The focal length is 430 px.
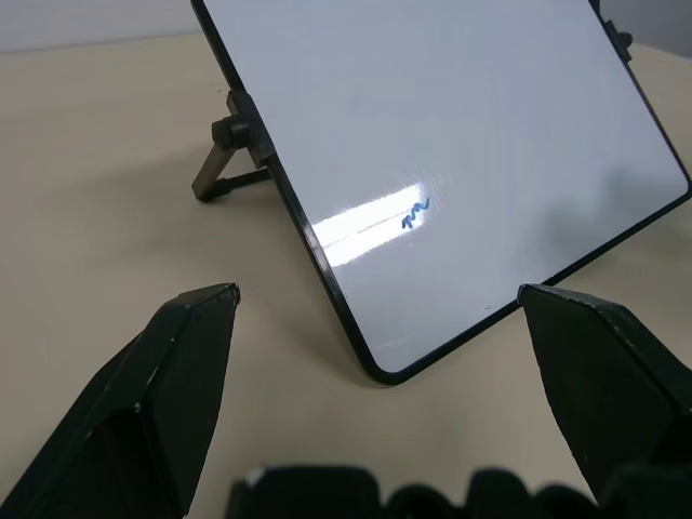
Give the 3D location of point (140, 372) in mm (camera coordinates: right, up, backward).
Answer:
(-30, -16, -63)

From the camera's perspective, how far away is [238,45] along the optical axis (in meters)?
0.19

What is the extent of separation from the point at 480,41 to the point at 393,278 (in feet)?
0.51

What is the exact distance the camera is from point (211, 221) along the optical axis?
251 millimetres

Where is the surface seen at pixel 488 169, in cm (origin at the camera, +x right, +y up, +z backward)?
(7.5, 4.9, -22.3)

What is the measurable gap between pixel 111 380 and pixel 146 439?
0.01m

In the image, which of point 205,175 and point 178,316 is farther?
point 205,175

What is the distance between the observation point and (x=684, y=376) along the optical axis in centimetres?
6.2

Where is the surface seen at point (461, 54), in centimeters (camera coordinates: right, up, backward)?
(6.4, 11.5, -23.4)

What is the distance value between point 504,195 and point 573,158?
2.50 inches

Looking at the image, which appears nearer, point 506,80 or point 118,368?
point 118,368

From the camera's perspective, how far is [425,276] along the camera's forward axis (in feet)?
0.64

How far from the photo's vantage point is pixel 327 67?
202 mm

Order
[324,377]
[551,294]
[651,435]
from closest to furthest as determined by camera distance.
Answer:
[651,435], [551,294], [324,377]

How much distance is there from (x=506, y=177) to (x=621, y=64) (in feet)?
0.50

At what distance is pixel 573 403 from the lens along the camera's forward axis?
0.08 metres

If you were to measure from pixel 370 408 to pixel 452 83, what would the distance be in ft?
0.56

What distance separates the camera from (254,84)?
0.19m

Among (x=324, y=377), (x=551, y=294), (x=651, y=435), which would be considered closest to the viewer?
(x=651, y=435)

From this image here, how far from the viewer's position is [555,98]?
0.837ft

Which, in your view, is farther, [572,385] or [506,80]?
[506,80]

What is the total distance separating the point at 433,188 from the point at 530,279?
6.9cm

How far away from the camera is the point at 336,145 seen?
7.66 inches
